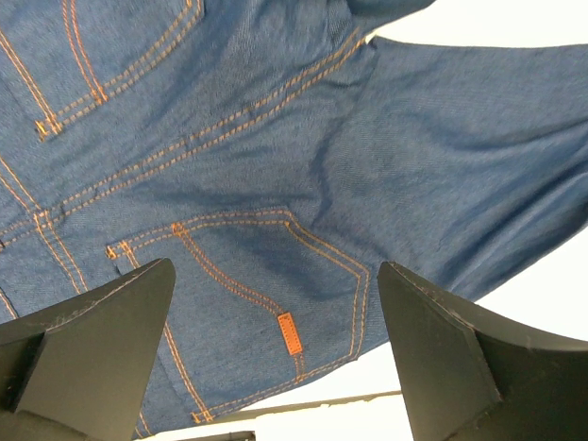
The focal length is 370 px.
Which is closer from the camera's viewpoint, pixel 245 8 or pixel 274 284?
pixel 245 8

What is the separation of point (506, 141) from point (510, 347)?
0.838ft

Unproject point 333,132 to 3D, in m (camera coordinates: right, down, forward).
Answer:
(0.027, -0.061, 0.256)

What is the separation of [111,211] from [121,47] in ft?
0.35

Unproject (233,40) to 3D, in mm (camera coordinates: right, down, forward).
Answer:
(-39, -116, 237)

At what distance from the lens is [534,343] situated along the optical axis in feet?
0.21

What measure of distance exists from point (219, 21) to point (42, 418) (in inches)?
9.13

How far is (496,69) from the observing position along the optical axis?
0.26m

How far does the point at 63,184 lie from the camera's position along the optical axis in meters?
0.24

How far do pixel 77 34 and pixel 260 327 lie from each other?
232 mm

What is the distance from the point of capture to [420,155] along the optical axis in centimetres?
26.6

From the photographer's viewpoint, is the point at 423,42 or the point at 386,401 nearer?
the point at 423,42

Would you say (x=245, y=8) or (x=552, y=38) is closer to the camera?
(x=245, y=8)

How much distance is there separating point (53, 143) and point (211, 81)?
11.2 cm

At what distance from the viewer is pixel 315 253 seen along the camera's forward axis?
269mm

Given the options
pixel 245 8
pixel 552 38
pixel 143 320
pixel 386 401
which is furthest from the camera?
pixel 386 401

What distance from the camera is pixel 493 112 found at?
268 mm

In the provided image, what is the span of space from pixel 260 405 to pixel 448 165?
0.24 m

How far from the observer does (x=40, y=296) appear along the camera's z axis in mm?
257

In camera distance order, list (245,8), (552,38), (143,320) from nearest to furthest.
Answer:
1. (143,320)
2. (245,8)
3. (552,38)

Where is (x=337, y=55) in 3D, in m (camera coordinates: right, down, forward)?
(0.029, -0.110, 0.246)

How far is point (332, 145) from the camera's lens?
0.844 feet

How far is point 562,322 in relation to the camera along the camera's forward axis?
311 mm
